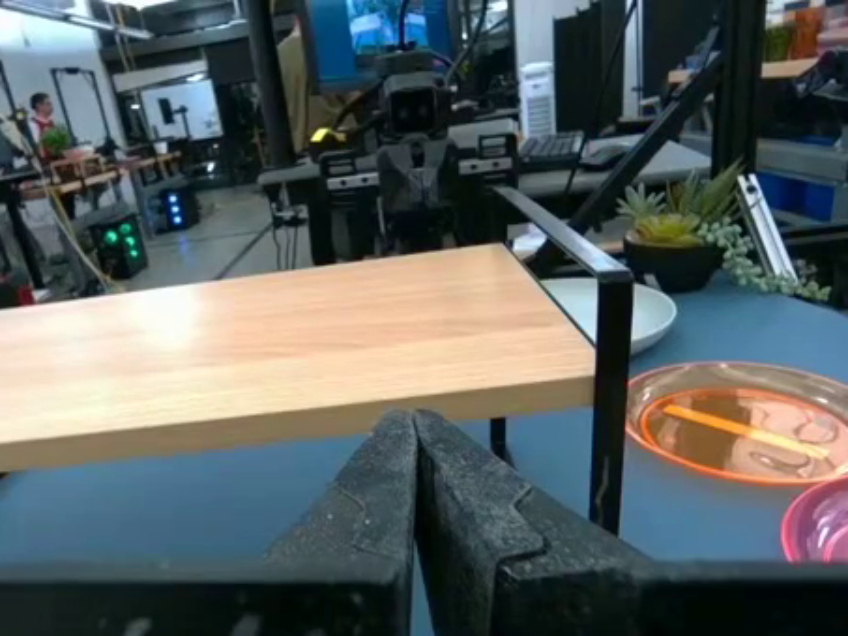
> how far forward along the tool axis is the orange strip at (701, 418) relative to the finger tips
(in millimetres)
274 millimetres
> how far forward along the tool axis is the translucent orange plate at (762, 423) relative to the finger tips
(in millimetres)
257 millimetres
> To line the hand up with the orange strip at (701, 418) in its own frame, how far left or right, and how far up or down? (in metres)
0.223 metres to the right, 0.133 metres down
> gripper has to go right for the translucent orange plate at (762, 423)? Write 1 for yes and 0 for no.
1
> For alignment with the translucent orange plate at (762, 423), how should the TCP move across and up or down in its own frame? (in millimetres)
254 millimetres to the right, 129 millimetres down
